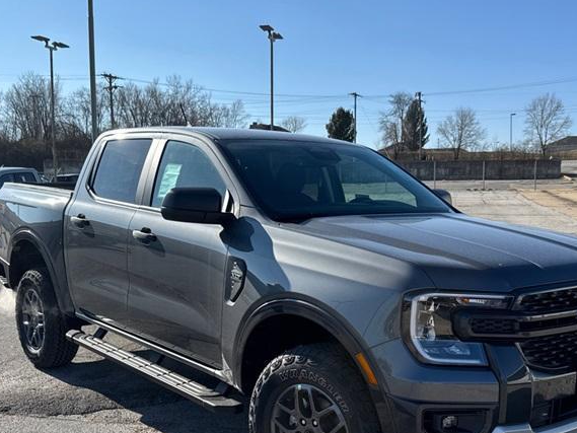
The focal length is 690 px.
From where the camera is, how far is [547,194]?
35834 mm

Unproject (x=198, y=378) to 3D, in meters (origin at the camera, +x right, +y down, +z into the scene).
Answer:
(-0.57, 1.03, 4.34)

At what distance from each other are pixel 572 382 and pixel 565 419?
16cm

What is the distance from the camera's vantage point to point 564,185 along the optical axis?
50958 millimetres

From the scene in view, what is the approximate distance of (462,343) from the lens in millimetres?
2787

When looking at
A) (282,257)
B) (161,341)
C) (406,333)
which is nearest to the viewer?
(406,333)

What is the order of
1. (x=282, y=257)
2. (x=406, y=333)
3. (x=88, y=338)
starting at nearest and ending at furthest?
(x=406, y=333) < (x=282, y=257) < (x=88, y=338)

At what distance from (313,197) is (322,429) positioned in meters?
1.48

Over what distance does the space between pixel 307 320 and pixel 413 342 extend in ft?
2.36

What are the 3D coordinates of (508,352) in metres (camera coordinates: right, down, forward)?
(0.91, 0.56, 2.78)

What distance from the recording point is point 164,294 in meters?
4.16

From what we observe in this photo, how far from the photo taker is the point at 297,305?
3.21 metres

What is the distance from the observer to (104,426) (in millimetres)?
4559

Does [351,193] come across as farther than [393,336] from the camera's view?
Yes

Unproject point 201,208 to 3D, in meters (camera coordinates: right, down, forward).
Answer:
(-0.44, -0.04, 3.56)

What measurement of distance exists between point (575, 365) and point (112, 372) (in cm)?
395

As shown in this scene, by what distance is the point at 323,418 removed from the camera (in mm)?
3114

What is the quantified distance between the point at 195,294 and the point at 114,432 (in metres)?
1.26

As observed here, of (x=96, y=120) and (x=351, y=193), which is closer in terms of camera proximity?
(x=351, y=193)

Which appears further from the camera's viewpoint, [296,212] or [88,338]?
[88,338]

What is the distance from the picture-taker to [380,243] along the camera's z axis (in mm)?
3195

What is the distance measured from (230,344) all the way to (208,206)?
0.74 meters

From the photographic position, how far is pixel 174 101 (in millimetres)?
75057
